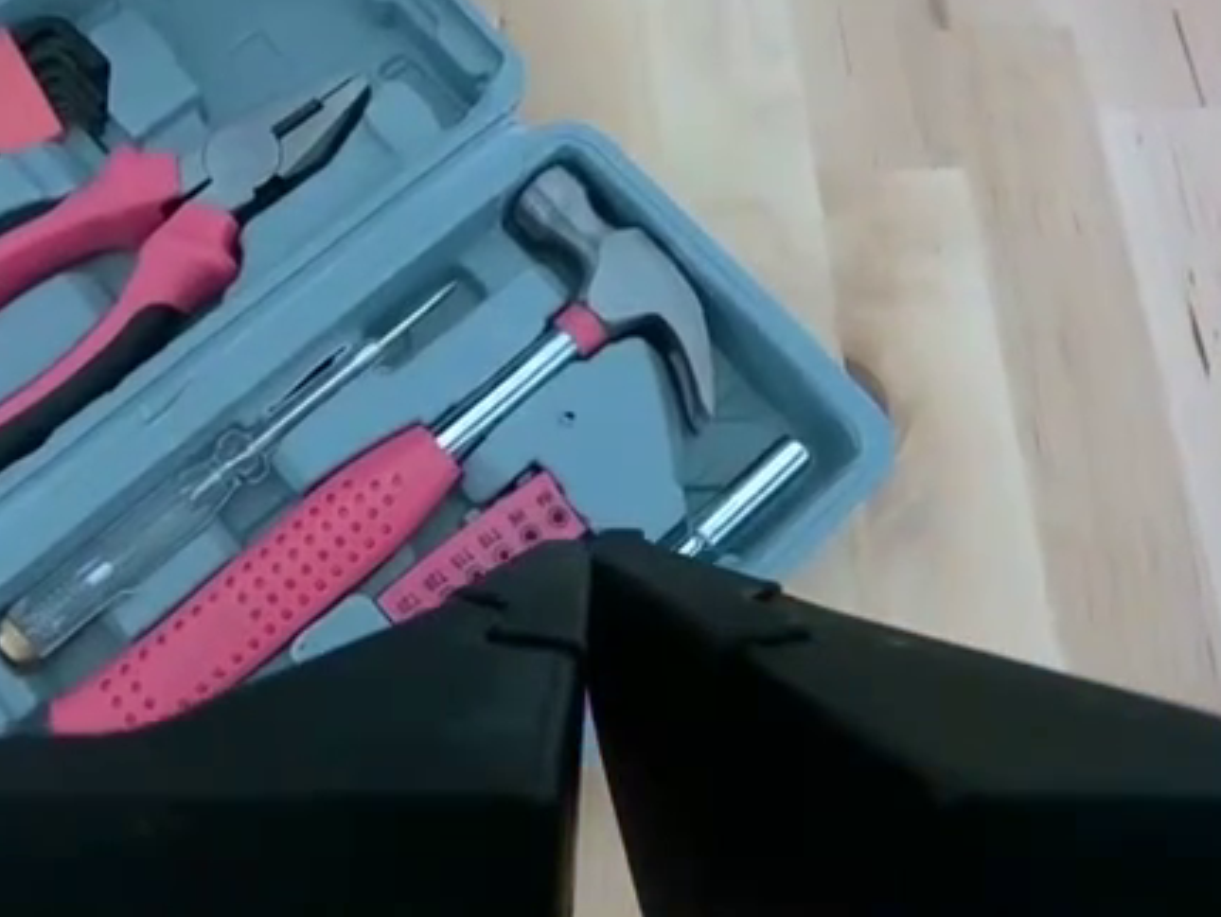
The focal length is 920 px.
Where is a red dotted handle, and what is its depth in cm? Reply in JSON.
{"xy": [356, 518], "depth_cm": 21.2}
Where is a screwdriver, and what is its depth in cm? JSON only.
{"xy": [103, 569], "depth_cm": 21.1}
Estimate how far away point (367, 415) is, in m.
0.222
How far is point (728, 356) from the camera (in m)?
0.230
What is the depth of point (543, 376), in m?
0.224
